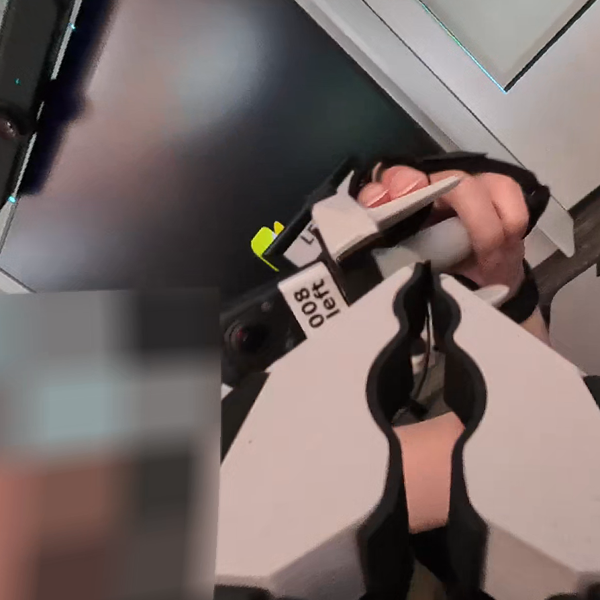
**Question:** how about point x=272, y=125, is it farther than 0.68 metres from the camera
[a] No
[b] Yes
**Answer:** [b]

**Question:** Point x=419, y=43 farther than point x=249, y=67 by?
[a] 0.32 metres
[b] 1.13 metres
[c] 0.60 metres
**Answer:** [b]

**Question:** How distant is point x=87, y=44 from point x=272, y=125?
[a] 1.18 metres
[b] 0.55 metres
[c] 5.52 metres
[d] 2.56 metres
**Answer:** [b]

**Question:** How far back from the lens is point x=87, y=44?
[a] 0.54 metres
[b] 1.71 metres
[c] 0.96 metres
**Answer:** [b]

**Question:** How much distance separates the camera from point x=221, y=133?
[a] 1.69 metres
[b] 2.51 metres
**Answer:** [a]

